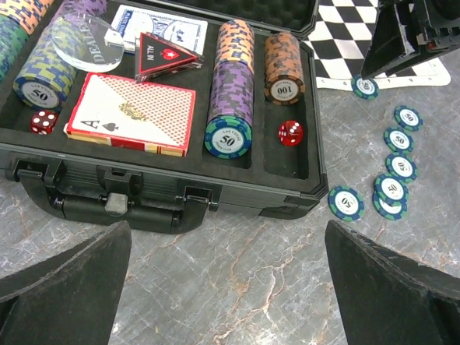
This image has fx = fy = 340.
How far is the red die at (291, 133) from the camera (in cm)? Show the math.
True span ~ 2.4 cm
Edge pixels: (291, 120), (291, 146)
Apparent span = 146 - 120 = 26 px
Distance = focal length * true span / apparent span = 340 * 2.4 / 26 = 31.4 cm
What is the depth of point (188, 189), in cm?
25.9
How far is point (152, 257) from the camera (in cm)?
29.0
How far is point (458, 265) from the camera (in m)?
0.350
